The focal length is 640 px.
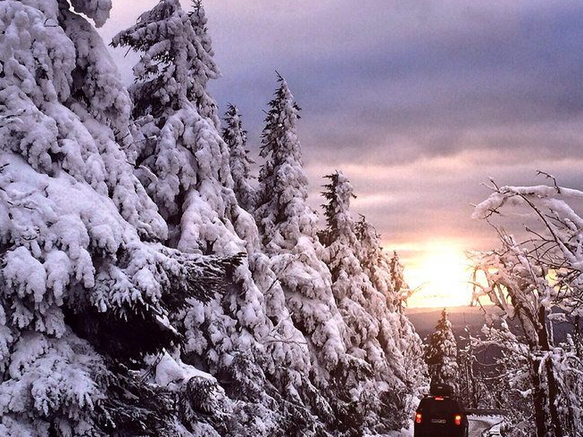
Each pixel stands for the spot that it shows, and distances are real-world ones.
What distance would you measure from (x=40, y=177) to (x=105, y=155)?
1.94 meters

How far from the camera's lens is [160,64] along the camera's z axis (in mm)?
19591

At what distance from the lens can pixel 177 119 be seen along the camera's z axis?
61.9 ft

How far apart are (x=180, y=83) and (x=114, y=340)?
11526mm

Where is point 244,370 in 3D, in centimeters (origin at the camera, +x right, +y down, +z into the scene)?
(-135, 444, 1844)

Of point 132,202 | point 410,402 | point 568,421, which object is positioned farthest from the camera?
point 410,402

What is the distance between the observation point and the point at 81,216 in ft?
29.2

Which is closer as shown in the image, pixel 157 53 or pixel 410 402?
pixel 157 53

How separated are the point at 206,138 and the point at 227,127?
26.1 feet

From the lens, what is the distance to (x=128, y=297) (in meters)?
8.51

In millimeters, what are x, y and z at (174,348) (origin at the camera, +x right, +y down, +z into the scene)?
(-1881, 2122, 10363)

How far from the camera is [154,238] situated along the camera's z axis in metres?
11.5

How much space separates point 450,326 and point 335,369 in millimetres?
32043

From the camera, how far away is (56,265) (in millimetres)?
8238

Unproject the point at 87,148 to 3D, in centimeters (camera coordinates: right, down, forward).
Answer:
(-317, -107, 1016)

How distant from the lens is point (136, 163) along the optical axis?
64.1ft

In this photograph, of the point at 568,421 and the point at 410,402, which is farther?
the point at 410,402

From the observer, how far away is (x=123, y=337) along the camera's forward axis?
9487 millimetres

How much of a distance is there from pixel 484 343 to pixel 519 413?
13.6m

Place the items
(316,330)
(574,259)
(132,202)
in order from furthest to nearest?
(316,330) > (132,202) > (574,259)

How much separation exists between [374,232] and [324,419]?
50.8 ft

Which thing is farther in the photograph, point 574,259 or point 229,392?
point 229,392

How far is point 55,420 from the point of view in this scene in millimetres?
8116
